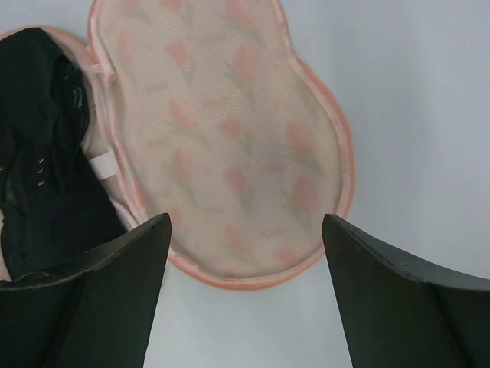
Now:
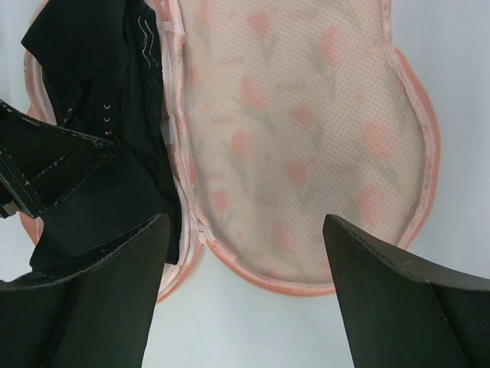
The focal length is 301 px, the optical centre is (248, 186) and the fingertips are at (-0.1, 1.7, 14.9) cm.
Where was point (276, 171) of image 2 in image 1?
[217, 181]
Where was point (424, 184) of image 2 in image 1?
[343, 169]
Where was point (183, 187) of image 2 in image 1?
[133, 213]
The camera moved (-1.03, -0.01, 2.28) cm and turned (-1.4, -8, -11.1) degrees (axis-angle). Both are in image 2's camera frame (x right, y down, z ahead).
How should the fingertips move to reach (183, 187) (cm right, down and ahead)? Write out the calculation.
Match in image 1: (133, 213)
Lens distortion: small
Corrected for the turn = (133, 213) rotated by (1.4, 8, 11.1) degrees = (177, 187)
Shift in x = 177 − 183 = -6 px, too small to triangulate
Depth by eye ≈ 26.4 cm
Right of the camera = (x − centre x) × depth ÷ focal length = (183 − 248) × 26.4 ÷ 301 = -5.7 cm
Down from the camera = (y − centre y) × depth ÷ focal length = (187 − 186) × 26.4 ÷ 301 = 0.1 cm
Offset = (right, down, depth) − fingertips = (-5.7, 0.1, 26.4) − (-0.1, 1.7, 14.9) = (-5.6, -1.6, 11.5) cm
Between the fingers? no
